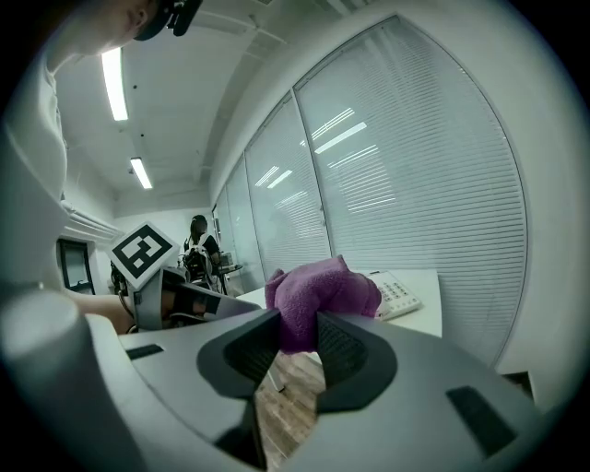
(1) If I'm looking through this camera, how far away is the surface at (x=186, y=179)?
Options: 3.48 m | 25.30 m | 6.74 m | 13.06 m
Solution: 3.48 m
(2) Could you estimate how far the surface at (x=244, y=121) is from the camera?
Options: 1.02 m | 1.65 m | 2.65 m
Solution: 1.65 m
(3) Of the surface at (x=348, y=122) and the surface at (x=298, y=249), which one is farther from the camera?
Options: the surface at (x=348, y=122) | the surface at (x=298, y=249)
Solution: the surface at (x=298, y=249)
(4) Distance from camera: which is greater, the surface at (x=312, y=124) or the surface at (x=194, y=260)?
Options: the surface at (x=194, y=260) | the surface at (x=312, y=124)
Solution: the surface at (x=194, y=260)
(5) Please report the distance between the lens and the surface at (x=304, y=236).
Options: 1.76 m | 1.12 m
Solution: 1.12 m
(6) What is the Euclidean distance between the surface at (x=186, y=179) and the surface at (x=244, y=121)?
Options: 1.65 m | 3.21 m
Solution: 3.21 m
